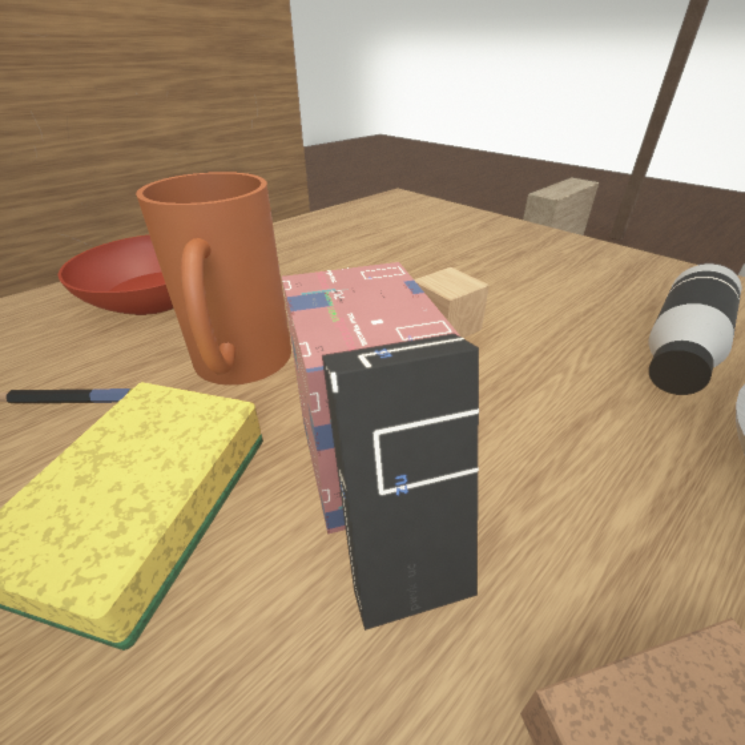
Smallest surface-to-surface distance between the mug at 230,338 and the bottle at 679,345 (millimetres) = 228
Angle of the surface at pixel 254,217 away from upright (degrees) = 0
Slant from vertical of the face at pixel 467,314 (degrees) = 0
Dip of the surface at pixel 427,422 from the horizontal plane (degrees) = 73
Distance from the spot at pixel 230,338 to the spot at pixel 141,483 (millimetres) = 102
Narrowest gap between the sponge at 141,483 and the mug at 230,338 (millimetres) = 13
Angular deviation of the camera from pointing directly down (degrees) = 52
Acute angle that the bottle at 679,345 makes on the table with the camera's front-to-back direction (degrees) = 38
